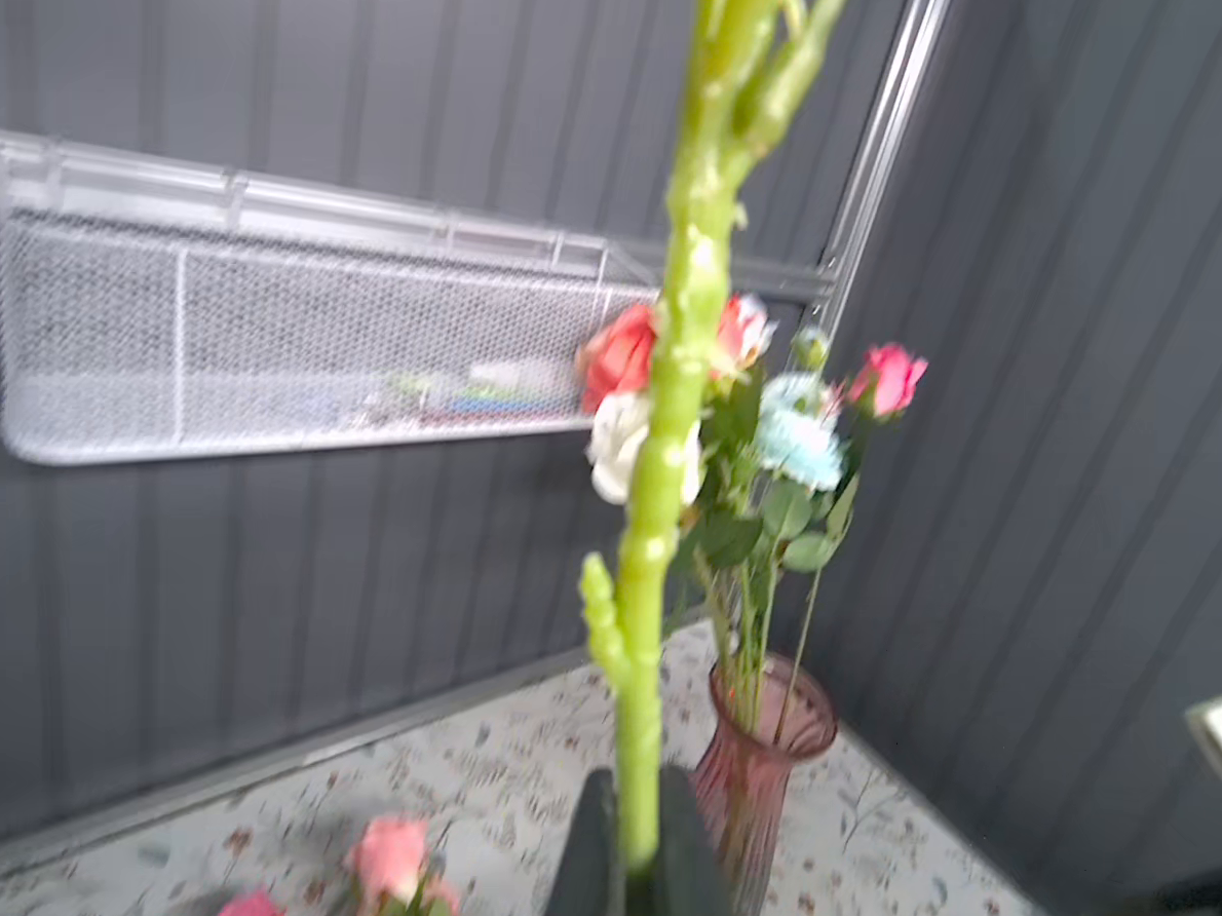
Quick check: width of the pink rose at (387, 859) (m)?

I'd say 0.050 meters.

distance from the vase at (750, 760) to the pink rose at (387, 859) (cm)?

My estimate is 25.9 centimeters.

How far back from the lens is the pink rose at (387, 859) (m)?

Looks like 0.471 meters.

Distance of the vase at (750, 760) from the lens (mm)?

About 501 millimeters.

